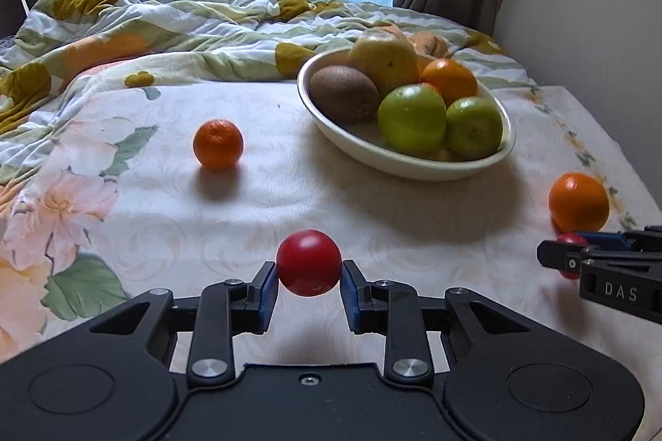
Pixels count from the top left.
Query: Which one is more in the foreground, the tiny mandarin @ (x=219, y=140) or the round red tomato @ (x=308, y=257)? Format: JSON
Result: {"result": "round red tomato"}
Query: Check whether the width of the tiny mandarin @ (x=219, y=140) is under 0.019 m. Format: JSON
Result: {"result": false}
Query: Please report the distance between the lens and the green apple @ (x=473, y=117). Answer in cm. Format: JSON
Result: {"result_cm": 23.8}
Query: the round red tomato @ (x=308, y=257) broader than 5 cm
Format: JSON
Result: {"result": false}
